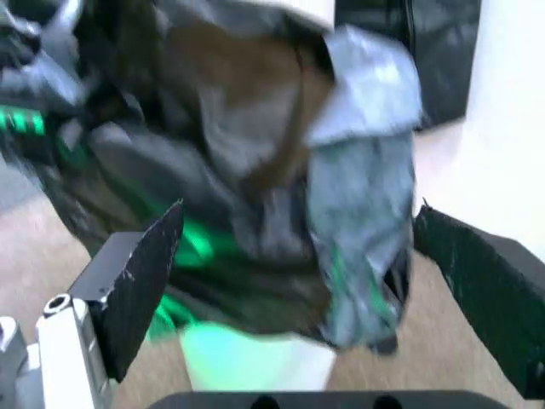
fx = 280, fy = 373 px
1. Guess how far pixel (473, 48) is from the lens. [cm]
It's roughly 40.1 centimeters from the lens.
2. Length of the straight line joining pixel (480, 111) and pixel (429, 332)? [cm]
I get 27.2 centimeters.
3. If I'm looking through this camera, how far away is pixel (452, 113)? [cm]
41.9 centimeters from the camera.
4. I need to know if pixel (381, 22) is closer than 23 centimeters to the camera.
no
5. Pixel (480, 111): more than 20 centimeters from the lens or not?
yes
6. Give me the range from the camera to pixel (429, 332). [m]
Pixel (429, 332) sits about 0.430 meters away.
